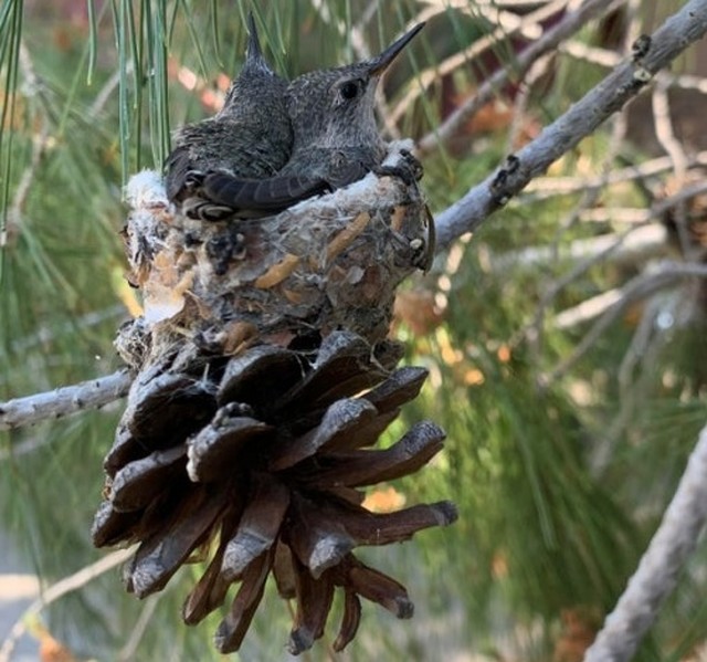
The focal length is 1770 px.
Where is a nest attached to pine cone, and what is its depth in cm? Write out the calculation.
Position in the image: (268, 405)
Edge pixels: (238, 648), (295, 206)
Size in the image = √((295 − 238)² + (648 − 206)²) = 446 px
True size ≈ 6.2 cm
Distance = focal length × true size ÷ size in the image = 1770 × 6.2 ÷ 446 = 24.6 cm
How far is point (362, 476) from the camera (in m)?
0.245
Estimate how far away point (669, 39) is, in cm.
28.5
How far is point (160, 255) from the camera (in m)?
0.267
